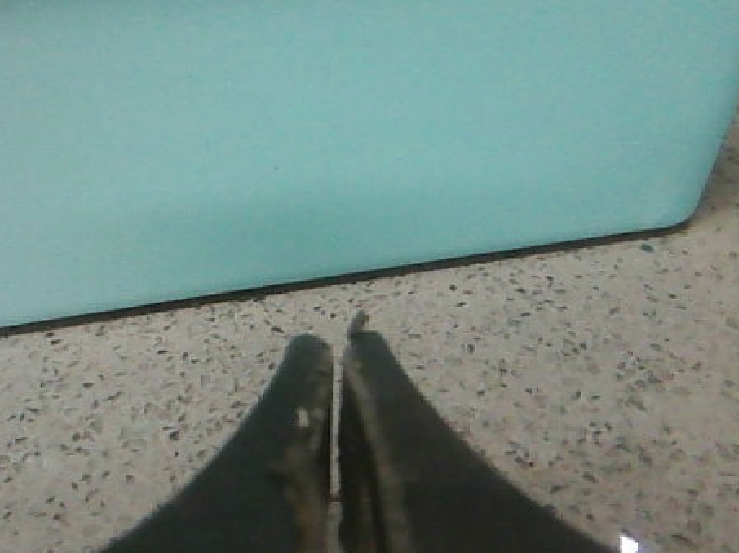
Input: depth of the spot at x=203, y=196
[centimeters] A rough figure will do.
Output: about 17 cm
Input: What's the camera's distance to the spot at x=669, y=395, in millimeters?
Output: about 183 mm
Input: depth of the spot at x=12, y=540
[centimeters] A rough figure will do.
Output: about 15 cm
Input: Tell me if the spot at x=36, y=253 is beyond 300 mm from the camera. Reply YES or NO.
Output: NO
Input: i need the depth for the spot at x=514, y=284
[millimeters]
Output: about 209 mm
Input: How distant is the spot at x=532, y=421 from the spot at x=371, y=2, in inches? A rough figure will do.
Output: about 4 in
